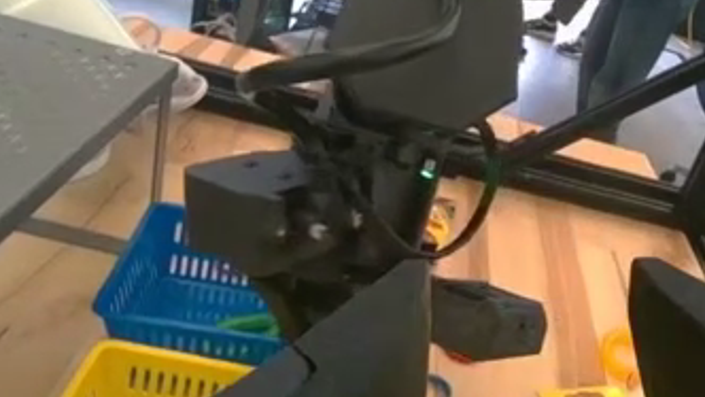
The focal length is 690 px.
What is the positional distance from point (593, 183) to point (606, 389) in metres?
0.317

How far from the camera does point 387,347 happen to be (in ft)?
0.249

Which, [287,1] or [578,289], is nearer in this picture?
[578,289]

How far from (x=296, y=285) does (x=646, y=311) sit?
0.736 feet

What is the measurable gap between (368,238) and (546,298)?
346 mm

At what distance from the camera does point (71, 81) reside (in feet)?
1.319

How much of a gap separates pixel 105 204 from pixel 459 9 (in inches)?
16.72

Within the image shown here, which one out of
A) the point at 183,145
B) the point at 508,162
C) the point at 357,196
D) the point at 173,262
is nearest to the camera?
the point at 357,196

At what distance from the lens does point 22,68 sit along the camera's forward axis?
402 mm

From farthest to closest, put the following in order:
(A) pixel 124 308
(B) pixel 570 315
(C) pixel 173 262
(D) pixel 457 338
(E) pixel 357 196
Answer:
(B) pixel 570 315, (C) pixel 173 262, (A) pixel 124 308, (E) pixel 357 196, (D) pixel 457 338

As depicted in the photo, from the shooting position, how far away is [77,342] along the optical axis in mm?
456

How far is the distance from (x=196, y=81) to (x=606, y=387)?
1.483 feet

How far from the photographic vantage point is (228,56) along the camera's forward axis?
33.13 inches

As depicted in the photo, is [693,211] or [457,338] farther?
[693,211]

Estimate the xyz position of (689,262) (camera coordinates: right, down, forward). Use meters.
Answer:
(0.349, 0.068, 0.671)

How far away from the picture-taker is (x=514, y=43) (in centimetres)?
23.1

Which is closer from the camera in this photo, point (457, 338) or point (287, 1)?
point (457, 338)

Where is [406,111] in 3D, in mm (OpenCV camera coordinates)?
(19, -30, 233)

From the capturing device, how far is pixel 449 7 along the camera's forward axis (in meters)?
0.218

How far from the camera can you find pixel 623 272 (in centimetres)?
63.2

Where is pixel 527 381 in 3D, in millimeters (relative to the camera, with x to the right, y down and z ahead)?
(127, 133, 491)

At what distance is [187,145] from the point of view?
67.4cm

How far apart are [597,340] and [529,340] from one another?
0.308 metres
